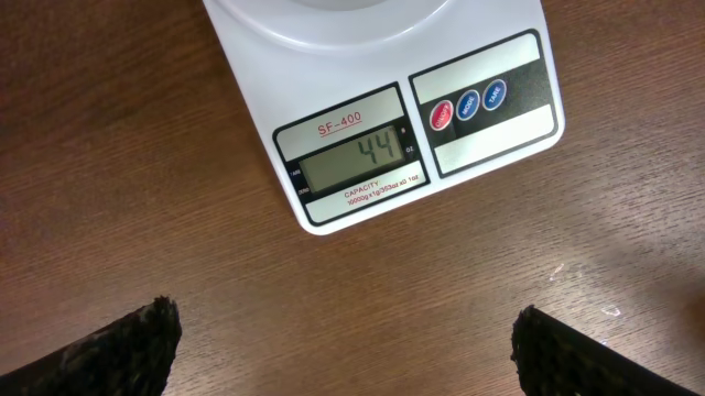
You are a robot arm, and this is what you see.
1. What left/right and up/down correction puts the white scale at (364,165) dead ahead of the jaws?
0.6 cm right / 0.5 cm up
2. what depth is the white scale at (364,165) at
18.8 cm
